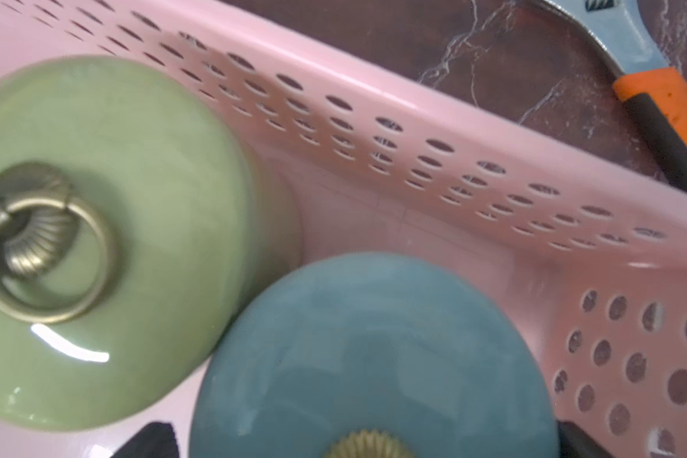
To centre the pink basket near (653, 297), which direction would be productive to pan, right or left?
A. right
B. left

A.

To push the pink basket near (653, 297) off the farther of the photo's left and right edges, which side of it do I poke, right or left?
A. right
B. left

A.

